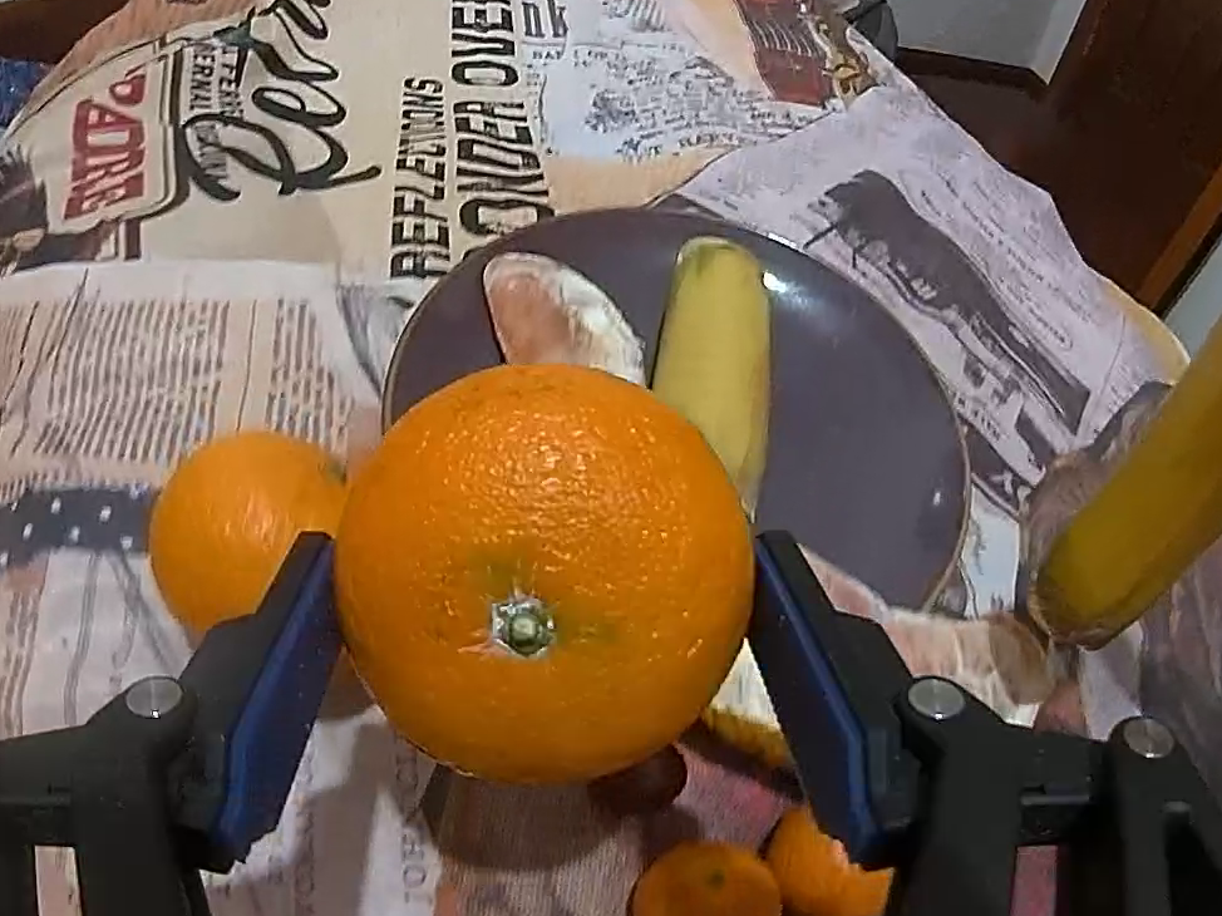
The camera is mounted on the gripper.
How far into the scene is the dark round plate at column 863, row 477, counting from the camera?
roughly 24.3 cm
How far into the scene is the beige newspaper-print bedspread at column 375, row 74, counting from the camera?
roughly 43.8 cm
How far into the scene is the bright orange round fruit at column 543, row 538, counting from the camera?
roughly 9.2 cm
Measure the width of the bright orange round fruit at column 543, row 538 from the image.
roughly 5.7 cm
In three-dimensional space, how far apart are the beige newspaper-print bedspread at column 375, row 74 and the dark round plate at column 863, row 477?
roughly 35.6 cm
